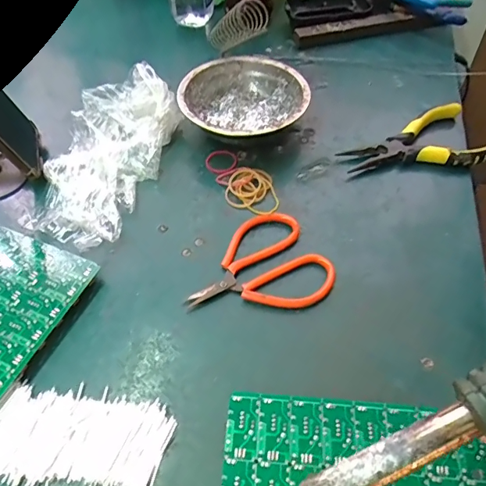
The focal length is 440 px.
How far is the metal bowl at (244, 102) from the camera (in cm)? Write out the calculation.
Edges: (176, 101), (311, 92)
Actual span ≈ 13.7 cm
Span in pixels = √((311 − 176)² + (101 − 92)²) = 135 px
Distance = focal length × actual span / span in pixels = 440 × 13.7 / 135 = 44.7 cm
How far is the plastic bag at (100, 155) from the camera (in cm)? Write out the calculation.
Edges: (152, 66), (59, 242)
Actual span ≈ 18.6 cm
Span in pixels = √((152 − 59)² + (242 − 66)²) = 199 px
Distance = focal length × actual span / span in pixels = 440 × 18.6 / 199 = 41.1 cm
